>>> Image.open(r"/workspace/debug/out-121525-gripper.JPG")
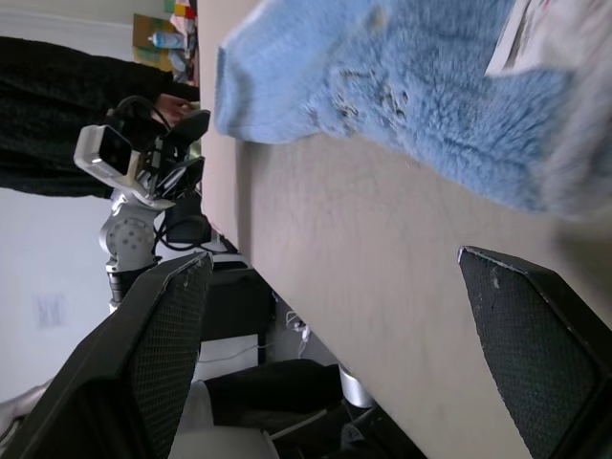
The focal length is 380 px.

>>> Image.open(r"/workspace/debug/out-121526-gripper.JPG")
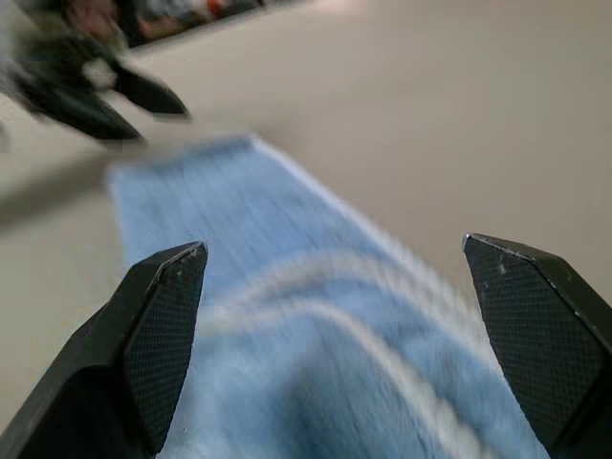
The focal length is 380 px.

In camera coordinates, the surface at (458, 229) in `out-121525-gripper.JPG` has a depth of 115 millimeters.
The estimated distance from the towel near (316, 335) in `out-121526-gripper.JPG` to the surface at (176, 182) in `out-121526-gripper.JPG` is 168 millimeters.
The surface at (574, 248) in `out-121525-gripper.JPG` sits 87 millimeters from the camera.
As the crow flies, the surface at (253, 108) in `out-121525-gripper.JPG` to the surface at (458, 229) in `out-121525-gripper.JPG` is 212 millimeters.
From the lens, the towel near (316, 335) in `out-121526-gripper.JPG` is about 133 millimeters away.
